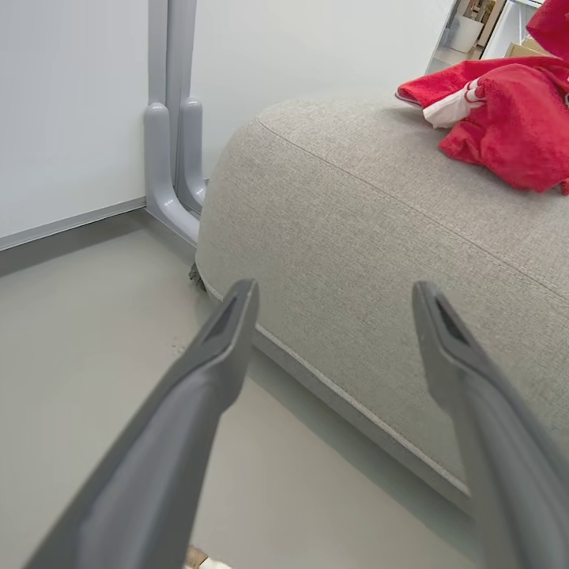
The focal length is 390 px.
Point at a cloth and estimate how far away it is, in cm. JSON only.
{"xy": [533, 117], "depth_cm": 31.6}
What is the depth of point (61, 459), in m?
0.396
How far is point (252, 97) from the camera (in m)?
0.741
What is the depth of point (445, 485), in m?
0.405
